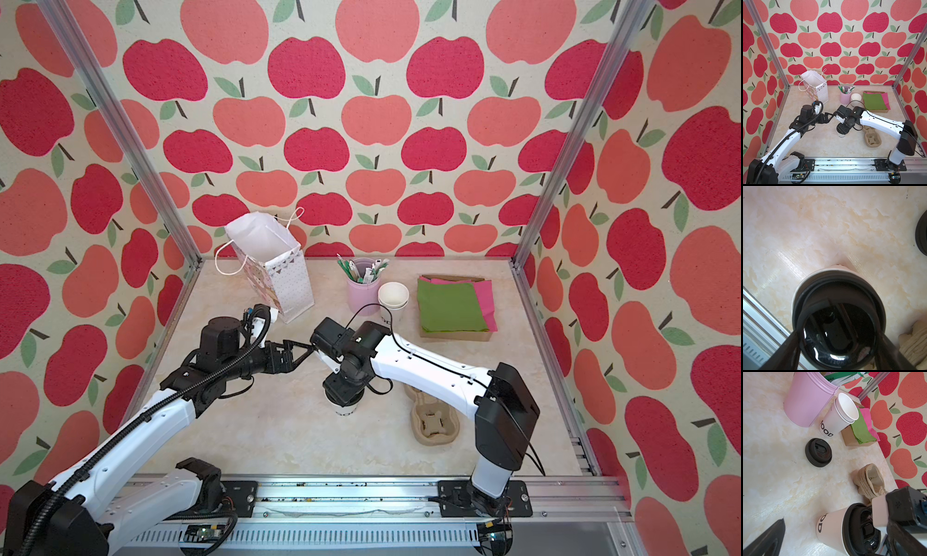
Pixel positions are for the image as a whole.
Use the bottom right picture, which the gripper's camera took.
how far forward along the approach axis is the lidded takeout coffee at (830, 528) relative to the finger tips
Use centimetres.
7.5
